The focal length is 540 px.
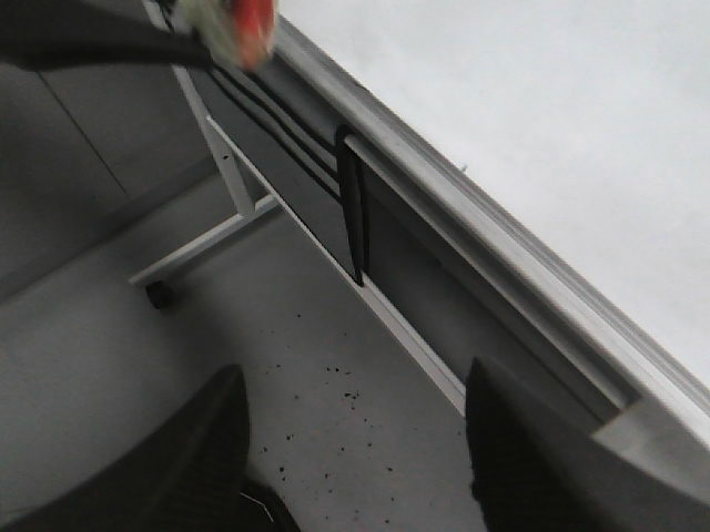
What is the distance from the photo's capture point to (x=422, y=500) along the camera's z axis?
990 mm

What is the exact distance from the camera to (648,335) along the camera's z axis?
0.237 meters

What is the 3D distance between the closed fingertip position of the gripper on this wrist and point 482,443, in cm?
2.7

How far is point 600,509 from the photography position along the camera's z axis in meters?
0.064

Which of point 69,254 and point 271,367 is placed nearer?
point 271,367

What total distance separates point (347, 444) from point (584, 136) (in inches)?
36.41

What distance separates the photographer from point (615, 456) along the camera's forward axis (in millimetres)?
77

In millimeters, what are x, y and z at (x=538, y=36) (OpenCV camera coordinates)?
(81, -99, 247)

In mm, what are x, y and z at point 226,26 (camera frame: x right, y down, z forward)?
(-40, -70, 166)

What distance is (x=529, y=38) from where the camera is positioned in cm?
25.0

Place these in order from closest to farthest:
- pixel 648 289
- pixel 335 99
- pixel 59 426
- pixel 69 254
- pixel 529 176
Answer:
pixel 648 289, pixel 529 176, pixel 335 99, pixel 59 426, pixel 69 254

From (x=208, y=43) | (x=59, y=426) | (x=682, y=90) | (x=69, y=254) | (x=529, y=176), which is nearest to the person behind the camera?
(x=208, y=43)

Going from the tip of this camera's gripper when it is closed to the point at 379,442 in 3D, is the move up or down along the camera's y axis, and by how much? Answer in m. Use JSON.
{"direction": "down", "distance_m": 0.332}

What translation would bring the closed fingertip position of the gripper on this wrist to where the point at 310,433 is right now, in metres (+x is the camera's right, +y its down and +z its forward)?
(-0.098, 0.322, 0.957)

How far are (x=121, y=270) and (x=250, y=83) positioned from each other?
0.869 meters

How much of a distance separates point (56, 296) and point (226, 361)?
455 millimetres

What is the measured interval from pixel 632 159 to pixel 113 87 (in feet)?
3.389

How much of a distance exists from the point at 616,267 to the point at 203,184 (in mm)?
1288

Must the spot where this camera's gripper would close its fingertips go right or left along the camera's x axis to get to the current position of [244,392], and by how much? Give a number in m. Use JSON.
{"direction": "left", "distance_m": 0.023}

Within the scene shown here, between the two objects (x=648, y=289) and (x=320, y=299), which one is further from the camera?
(x=320, y=299)

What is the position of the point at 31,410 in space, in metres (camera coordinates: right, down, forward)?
(-0.688, 0.328, 1.151)

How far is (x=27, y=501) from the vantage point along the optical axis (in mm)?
1054

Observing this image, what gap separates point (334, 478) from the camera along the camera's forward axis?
1.024 metres

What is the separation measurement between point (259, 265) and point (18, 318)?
558 mm

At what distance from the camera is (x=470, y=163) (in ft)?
0.936

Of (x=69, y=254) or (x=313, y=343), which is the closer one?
(x=313, y=343)

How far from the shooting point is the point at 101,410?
44.87 inches
